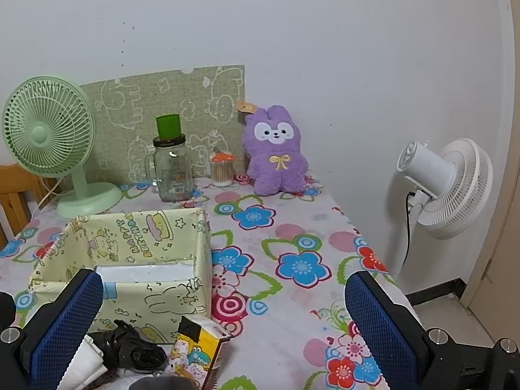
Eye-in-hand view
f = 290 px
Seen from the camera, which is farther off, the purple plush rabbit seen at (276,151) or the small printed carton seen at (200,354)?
purple plush rabbit

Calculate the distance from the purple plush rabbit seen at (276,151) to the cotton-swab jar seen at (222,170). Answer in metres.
0.135

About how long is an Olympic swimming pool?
50 metres

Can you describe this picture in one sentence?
A table with a flowery cloth holds a green fan, a glass jar, a purple plush toy and a cartoon-print box, with a white fan off to the right and dark blue gripper fingers in the foreground.

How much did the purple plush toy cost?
The photo doesn't show what the toy cost, so I can't tell.

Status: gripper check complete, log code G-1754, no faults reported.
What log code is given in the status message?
The log code is G-1754.

